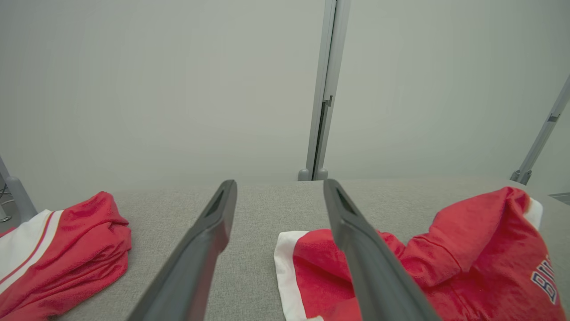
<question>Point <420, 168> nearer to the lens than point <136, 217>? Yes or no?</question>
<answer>No.</answer>
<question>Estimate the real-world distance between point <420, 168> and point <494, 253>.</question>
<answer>Around 768 millimetres.</answer>
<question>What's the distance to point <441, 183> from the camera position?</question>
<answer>Around 510 millimetres.</answer>
